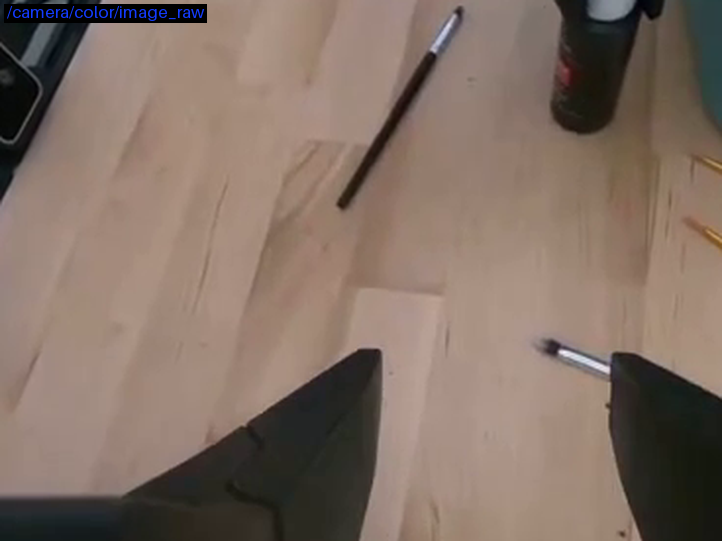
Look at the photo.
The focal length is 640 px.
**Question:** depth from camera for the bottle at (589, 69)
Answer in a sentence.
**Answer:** That's 26.6 cm.

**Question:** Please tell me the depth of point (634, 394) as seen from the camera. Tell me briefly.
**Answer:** Maybe 8.9 cm.

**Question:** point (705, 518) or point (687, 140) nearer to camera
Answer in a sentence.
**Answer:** Pretty sure it's point (705, 518).

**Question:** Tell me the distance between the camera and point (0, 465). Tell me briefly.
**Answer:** Roughly 30.3 cm from the viewpoint.

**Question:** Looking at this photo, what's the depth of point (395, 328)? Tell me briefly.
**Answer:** Roughly 29.5 cm.

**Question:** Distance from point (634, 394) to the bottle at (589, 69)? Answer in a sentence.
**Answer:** They're about 21.5 cm apart.

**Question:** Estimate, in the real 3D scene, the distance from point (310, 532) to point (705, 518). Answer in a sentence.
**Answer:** I get 4.5 cm.

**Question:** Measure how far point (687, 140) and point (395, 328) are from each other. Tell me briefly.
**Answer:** About 17.7 cm apart.

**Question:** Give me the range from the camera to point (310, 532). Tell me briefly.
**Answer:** Depth: 7.0 cm.

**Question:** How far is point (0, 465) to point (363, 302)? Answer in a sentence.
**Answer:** That's roughly 17.5 cm.

